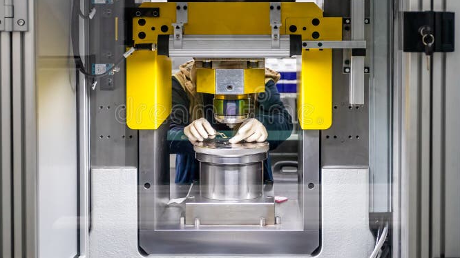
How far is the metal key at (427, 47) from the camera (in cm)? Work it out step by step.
Edges: (420, 26), (431, 69)
Actual size ≈ 10.5 cm
Size in the image = √((431 - 420)² + (69 - 26)²) = 44 px
Focal length ≈ 550 px
Depth = focal length · actual size / size in the image = 550 · 10.5 / 44 = 131.2 cm
